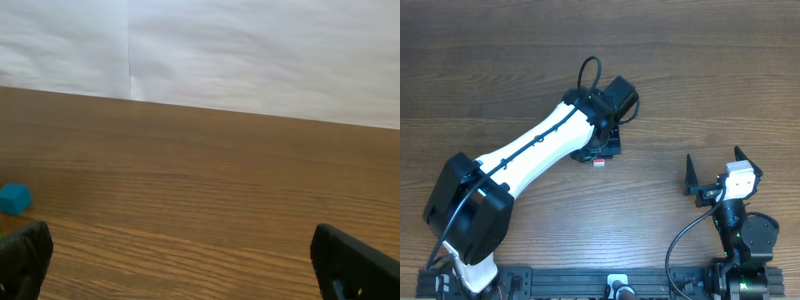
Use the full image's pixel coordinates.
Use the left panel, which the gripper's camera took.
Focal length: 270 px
How far to go forward till I'm level with the blue cube at (12, 198)?
=> 7.1 in
For alignment with the blue cube at (12, 198), what lateral step should the arm take?
=> left 7.9 in
